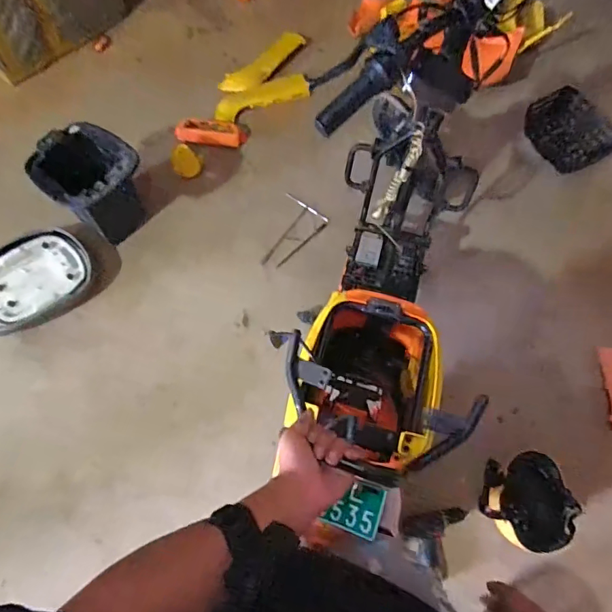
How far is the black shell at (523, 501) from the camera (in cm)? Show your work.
Endpoints: (477, 505), (581, 505)
Actual size ≈ 29.7 cm
Size in pixels = 581 - 477 = 104 px
Focal length ≈ 450 px
Depth = focal length * actual size / size in pixels = 450 * 29.7 / 104 = 128.5 cm
